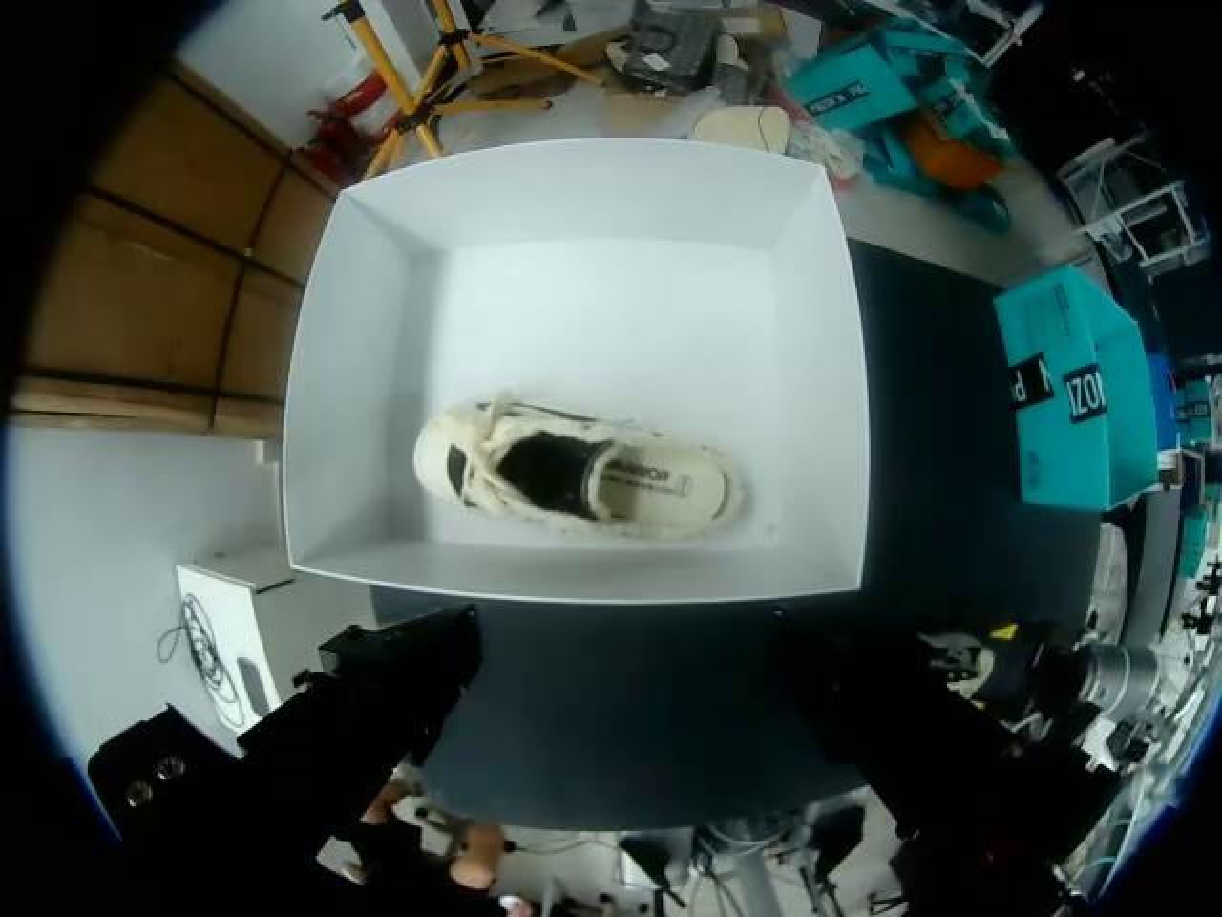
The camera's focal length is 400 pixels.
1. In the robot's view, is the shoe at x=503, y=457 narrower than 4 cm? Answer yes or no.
No.
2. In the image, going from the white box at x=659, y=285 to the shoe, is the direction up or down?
Down.
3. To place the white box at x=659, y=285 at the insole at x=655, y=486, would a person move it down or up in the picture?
Down.
